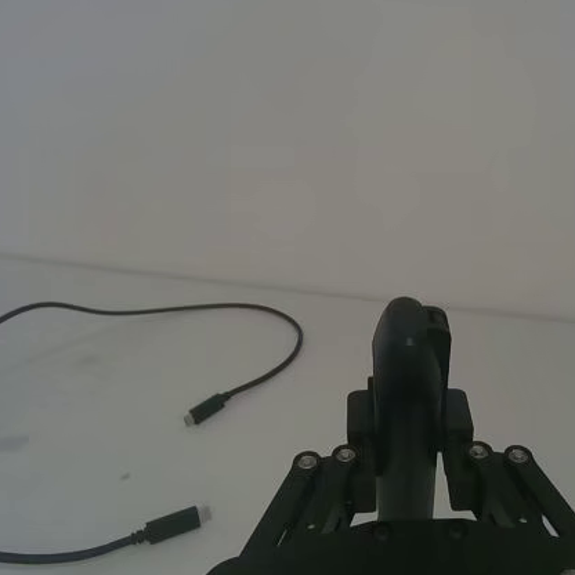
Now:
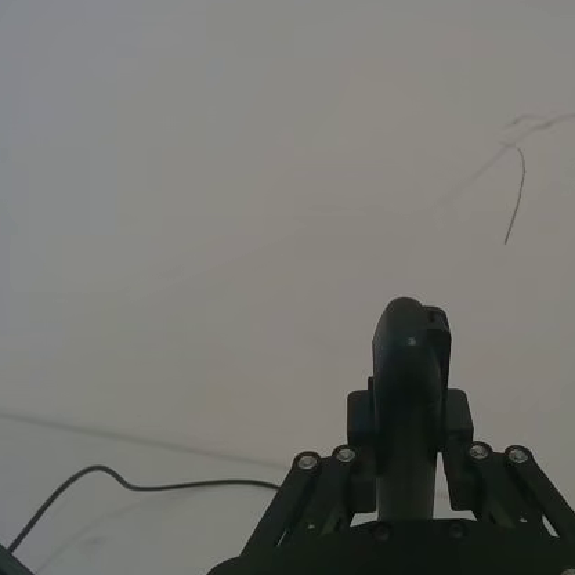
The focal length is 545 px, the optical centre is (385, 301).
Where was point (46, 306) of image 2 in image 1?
[20, 132]
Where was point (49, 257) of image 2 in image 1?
[7, 73]
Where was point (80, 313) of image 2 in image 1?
[57, 136]
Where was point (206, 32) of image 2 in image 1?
out of view
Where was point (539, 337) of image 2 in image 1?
[573, 114]
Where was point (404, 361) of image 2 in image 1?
moved
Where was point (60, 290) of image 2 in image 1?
[29, 112]
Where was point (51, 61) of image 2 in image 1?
out of view
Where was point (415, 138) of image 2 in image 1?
out of view
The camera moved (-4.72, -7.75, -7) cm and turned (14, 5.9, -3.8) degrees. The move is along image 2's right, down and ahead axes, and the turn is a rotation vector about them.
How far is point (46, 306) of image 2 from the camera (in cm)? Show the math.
Same point in image 1: (20, 132)
Lens distortion: small
Corrected for the turn = (20, 132) rotated by (-14, -5.9, 3.8) degrees = (-37, 237)
Shift in x = -37 - 46 = -83 px
Pixels from centre = -37 - 385 = -422 px
Depth = (focal length * move right - pixels from centre * move ahead) / shift = (545 * (-4.72) - (-422) * (-7)) / (-83) = (-2572.4 - 2954) / (-83) = -5526.4 / (-83) = 66.6 cm
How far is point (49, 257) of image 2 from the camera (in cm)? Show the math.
Same point in image 1: (7, 73)
Lens distortion: too large to triangulate
Depth by eye ~ 63.9 cm
